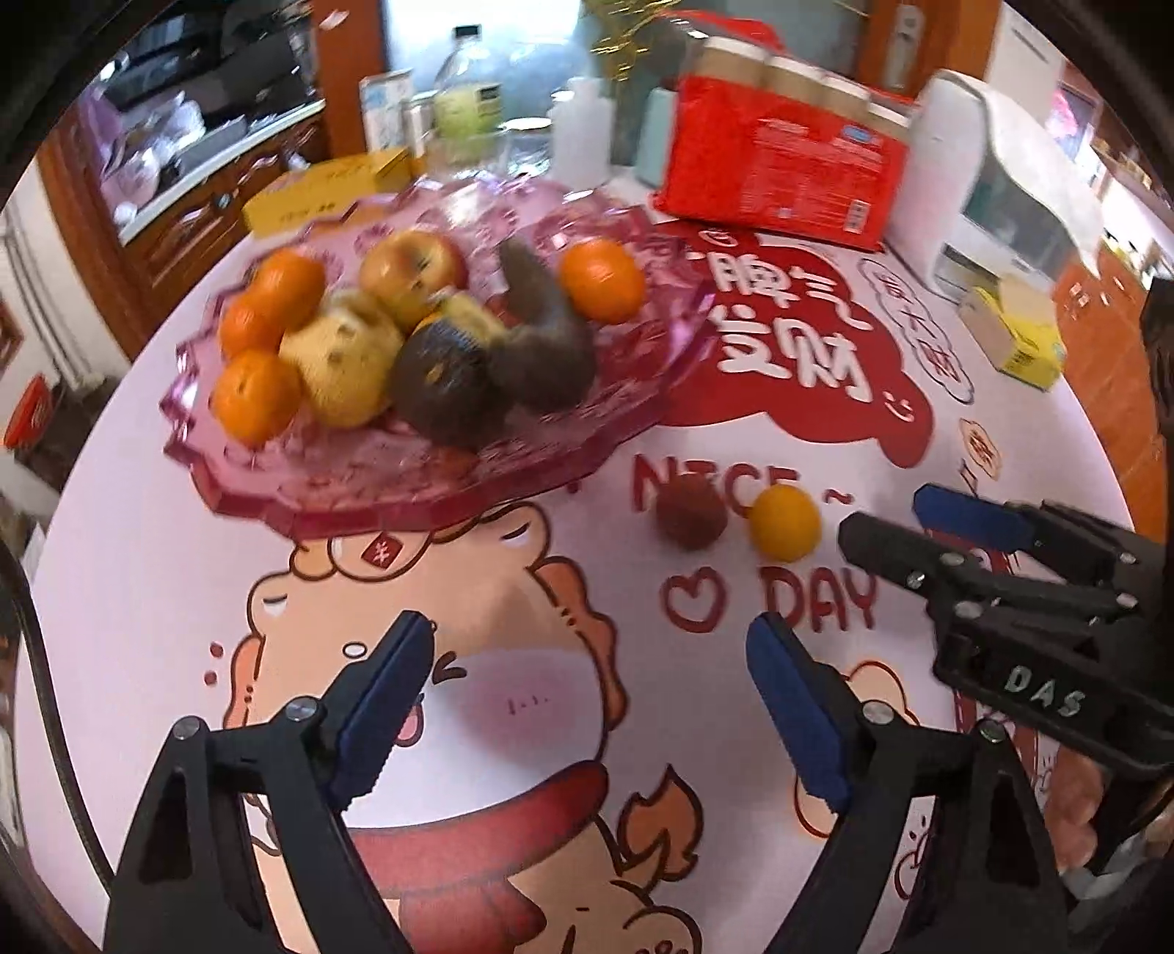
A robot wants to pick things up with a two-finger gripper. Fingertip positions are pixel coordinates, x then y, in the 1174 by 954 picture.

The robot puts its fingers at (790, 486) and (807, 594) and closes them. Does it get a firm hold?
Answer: Yes

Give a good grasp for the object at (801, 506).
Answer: [[731, 494], [815, 578]]

